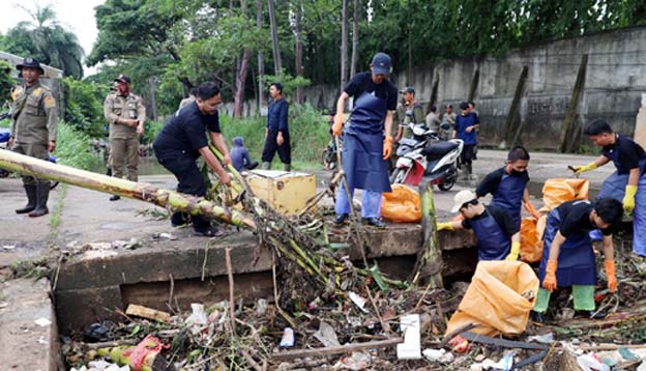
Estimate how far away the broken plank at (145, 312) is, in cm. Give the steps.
Opposite edges: (126, 308), (171, 318)
Physical size ≈ 32.6 cm
Apparent size = √((171 − 126)² + (318 − 308)²) = 46 px
Focal length ≈ 470 px
Depth = focal length × physical size / apparent size = 470 × 32.6 / 46 = 333.1 cm
